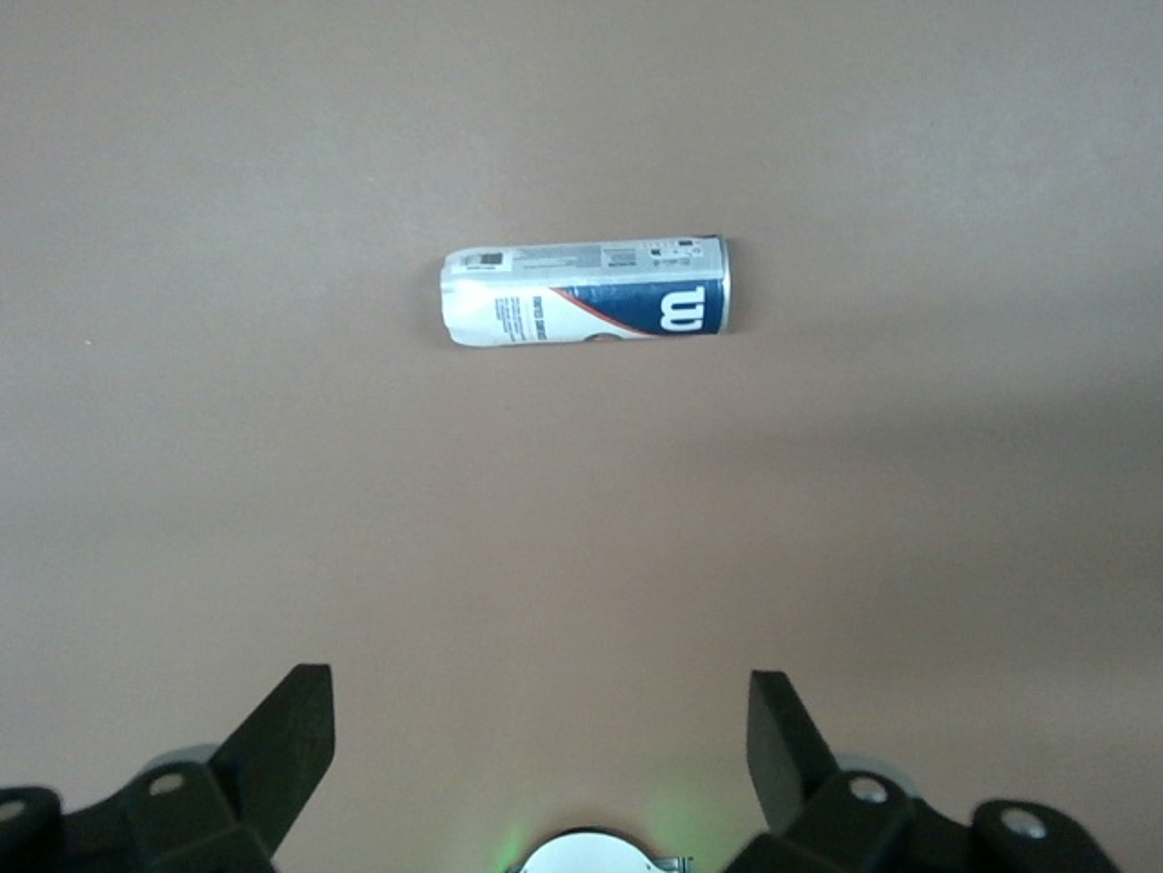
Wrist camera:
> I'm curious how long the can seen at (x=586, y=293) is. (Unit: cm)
21.1 cm
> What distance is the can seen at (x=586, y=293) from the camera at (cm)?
50.6 cm
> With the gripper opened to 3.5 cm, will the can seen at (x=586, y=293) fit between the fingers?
No
